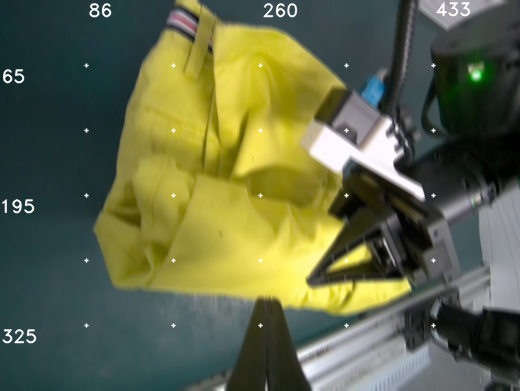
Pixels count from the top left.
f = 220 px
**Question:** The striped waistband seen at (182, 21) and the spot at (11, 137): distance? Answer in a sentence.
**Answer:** From the striped waistband seen at (182, 21) to the spot at (11, 137) it is 147 mm.

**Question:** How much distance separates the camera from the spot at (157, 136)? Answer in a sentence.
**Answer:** The spot at (157, 136) sits 148 mm from the camera.

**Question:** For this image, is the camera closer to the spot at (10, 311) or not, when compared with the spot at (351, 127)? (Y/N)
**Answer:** N

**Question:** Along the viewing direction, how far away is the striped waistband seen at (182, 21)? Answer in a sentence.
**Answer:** The camera is separated from the striped waistband seen at (182, 21) by 159 mm.

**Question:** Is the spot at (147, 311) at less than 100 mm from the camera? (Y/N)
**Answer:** N

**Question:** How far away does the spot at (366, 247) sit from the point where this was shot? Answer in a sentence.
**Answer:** The distance between the camera and the spot at (366, 247) comes out to 168 mm.

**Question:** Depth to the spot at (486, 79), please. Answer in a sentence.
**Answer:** The spot at (486, 79) appears at a camera distance of 117 mm.

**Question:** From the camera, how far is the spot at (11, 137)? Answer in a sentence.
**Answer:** The spot at (11, 137) lies at roughly 163 mm from the camera.

